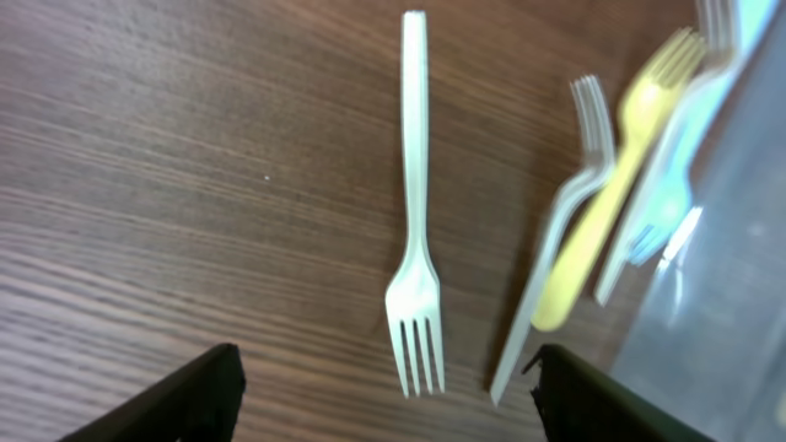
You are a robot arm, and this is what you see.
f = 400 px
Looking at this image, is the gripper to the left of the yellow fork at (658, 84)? yes
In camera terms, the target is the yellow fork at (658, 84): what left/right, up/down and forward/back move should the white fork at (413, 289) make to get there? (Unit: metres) 0.123m to the right, 0.100m up, 0.009m forward
